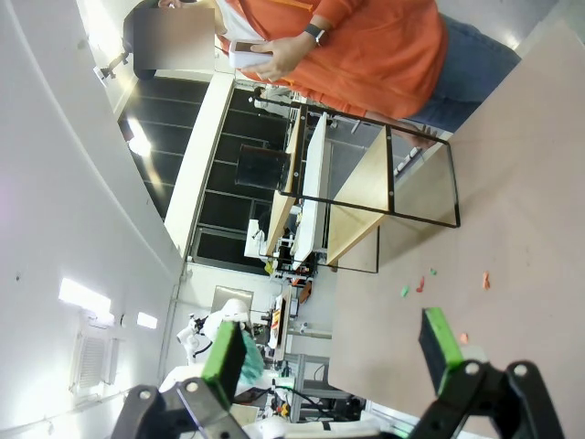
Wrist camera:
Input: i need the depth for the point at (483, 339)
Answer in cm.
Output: 44.5 centimeters
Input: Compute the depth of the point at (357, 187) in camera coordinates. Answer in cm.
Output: 72.2 centimeters
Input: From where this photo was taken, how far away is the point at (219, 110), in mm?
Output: 4776 millimeters
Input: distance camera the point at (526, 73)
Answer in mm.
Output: 414 millimeters
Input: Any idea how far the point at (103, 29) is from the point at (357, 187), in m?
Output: 2.872 meters
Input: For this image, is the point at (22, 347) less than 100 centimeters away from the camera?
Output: nope
